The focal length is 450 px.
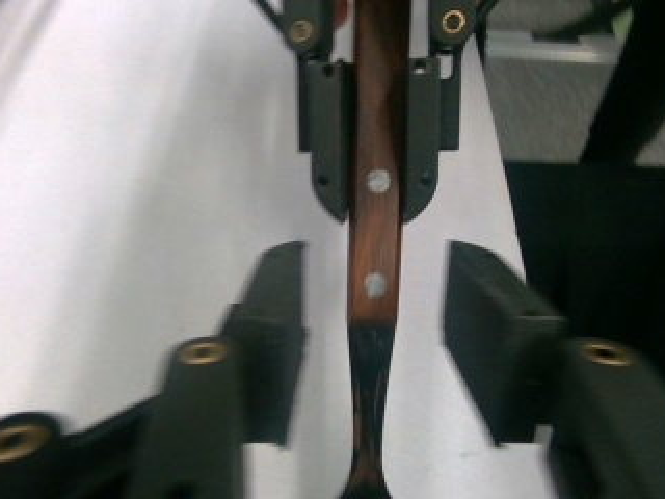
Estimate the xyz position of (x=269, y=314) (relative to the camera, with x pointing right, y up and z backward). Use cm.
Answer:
(-1.1, -1.1, -7.6)

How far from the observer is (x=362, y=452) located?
9.8cm

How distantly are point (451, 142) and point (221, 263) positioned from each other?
10.3 centimetres

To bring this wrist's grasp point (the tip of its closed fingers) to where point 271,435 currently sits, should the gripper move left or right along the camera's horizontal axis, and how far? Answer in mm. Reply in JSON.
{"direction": "left", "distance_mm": 21}

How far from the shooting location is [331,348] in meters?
0.162

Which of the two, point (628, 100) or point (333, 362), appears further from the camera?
point (628, 100)

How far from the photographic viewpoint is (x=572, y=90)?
841mm

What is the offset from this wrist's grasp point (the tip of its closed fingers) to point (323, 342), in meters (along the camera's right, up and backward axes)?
(-0.013, -0.026, -0.050)

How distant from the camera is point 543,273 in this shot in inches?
9.88

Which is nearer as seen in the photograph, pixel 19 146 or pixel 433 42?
pixel 433 42

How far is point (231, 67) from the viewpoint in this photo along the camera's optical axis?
228mm

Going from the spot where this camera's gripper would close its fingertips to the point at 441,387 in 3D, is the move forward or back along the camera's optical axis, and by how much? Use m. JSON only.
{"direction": "forward", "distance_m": 0.043}

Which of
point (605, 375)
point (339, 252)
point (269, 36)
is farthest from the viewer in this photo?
point (269, 36)

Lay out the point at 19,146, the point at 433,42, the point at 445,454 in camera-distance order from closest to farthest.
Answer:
1. the point at 433,42
2. the point at 445,454
3. the point at 19,146

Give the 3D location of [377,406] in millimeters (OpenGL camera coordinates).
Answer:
(10, -34, -97)

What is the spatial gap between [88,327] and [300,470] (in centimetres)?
9.2

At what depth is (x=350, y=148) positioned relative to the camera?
0.373ft

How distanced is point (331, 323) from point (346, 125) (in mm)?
80

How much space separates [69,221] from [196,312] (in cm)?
7.0

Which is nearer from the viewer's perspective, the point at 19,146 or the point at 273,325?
the point at 273,325

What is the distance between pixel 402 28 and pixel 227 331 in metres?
0.070

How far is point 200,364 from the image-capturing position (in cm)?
6.7

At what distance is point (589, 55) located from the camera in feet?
2.857

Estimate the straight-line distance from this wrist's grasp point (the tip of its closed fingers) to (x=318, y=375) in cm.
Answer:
5.9

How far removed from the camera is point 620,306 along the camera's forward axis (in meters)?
0.245

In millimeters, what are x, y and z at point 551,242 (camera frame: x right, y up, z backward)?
(126, 4, -257)

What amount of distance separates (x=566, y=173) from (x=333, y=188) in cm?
22.1
